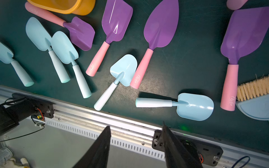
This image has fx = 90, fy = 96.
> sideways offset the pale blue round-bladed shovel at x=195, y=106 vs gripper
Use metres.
0.158 m to the right
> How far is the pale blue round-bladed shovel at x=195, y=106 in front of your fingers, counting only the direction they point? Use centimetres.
13.1 cm
